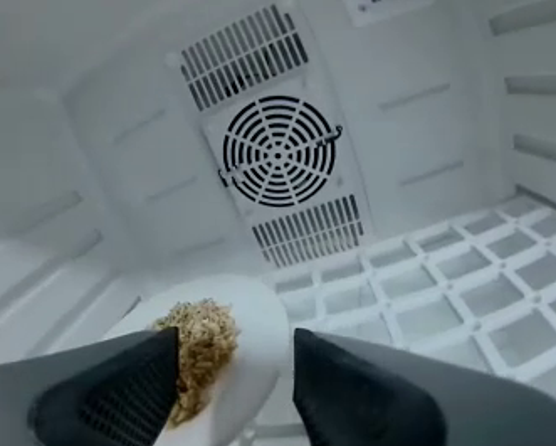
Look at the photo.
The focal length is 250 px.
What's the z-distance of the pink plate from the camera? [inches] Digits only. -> Not found.
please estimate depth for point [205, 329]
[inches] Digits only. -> 5.8
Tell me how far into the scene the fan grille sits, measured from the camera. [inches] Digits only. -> 6.8
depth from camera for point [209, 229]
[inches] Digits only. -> 8.4
